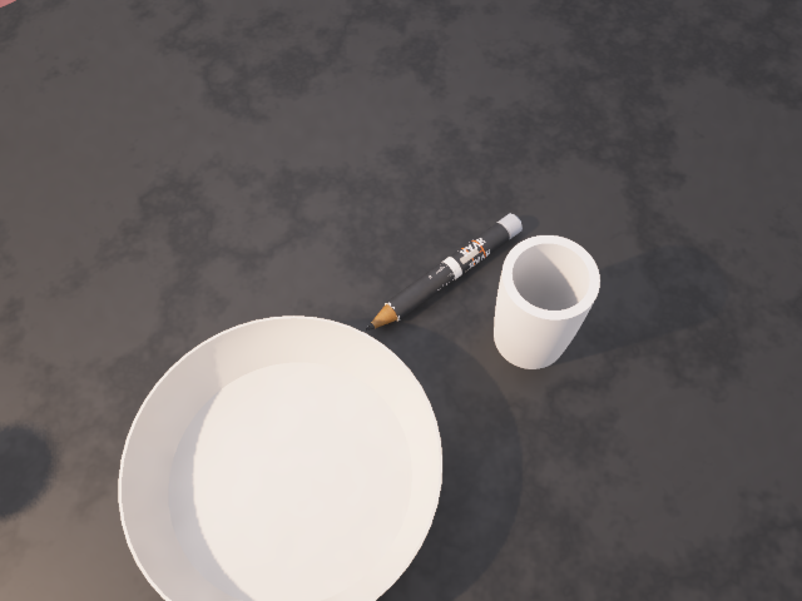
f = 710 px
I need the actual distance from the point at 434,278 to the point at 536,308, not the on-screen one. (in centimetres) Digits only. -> 7.6
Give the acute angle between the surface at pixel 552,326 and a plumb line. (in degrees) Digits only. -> 0
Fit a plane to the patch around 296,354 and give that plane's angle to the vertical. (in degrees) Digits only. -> 33
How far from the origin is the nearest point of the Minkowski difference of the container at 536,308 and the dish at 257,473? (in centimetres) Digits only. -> 4.7
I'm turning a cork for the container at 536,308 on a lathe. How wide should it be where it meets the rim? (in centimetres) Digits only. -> 3.2
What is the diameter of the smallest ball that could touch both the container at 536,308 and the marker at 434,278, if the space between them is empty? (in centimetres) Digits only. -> 2.7
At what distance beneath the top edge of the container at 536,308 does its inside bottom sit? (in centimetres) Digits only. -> 5.8
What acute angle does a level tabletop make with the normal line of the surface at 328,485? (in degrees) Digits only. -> 90
